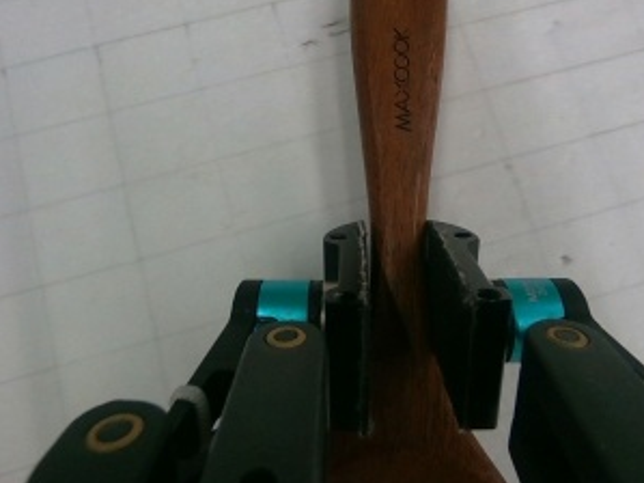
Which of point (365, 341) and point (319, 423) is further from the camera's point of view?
point (365, 341)

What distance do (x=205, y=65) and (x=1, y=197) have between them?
2.37 inches

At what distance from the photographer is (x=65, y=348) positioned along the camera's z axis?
11.2 centimetres

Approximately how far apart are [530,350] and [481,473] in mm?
36

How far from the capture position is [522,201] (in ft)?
0.378

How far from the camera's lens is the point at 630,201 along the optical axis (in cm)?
11.4

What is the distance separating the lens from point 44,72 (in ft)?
0.412

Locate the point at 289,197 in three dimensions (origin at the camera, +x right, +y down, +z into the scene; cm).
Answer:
(-0.8, -1.1, 11.7)

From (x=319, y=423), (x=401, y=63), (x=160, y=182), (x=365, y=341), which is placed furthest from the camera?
(x=160, y=182)

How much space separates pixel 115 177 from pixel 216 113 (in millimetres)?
30

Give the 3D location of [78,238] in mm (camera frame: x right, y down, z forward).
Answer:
(-59, -1, 117)

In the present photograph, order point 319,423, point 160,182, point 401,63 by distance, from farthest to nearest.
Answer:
point 160,182 > point 401,63 > point 319,423

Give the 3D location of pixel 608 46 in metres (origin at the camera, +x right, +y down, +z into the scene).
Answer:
(0.078, -0.053, 0.122)

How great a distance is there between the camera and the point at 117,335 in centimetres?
11.2

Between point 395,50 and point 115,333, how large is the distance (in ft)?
0.296

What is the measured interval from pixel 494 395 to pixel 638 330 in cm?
6.1

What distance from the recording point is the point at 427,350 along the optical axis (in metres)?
0.089

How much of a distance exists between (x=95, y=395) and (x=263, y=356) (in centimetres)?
6.7

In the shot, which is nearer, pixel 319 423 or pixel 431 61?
pixel 319 423

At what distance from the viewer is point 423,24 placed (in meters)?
0.101

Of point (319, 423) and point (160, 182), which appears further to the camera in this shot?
point (160, 182)

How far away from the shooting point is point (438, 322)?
85 millimetres

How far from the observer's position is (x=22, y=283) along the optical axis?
11.5 centimetres
